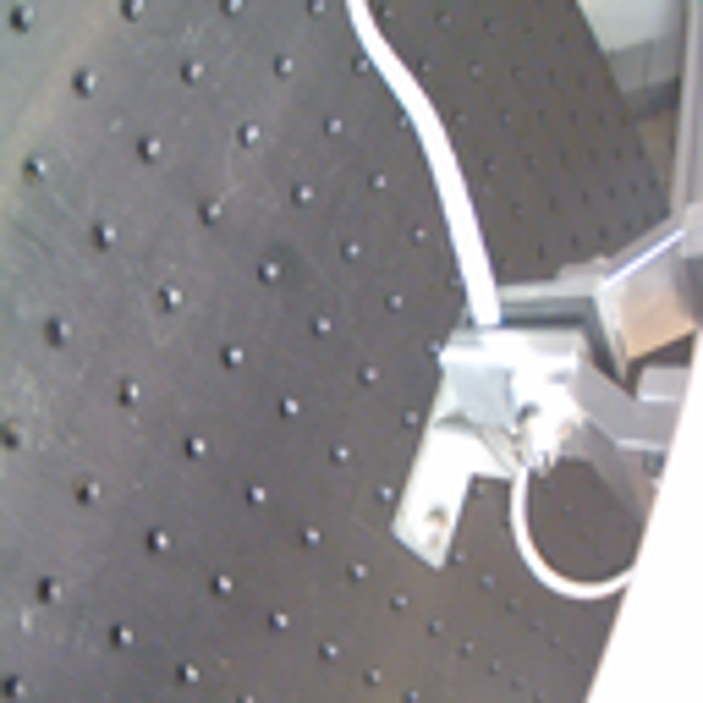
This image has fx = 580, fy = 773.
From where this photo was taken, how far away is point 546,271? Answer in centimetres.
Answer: 28.3 centimetres
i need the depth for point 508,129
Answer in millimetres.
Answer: 265 millimetres
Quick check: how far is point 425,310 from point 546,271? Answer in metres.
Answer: 0.089 metres
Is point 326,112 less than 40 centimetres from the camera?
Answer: yes
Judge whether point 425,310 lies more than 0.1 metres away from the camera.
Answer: yes
